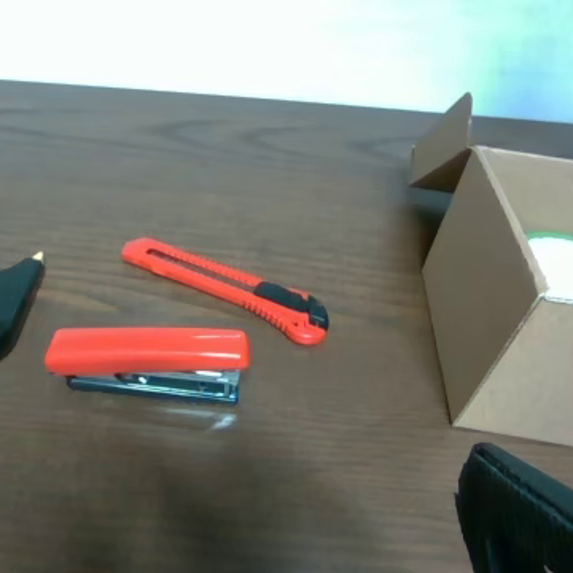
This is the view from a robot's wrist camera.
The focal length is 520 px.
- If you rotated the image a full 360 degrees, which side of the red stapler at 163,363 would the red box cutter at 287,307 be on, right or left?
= right
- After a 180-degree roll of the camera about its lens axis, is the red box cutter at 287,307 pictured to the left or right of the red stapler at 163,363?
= left
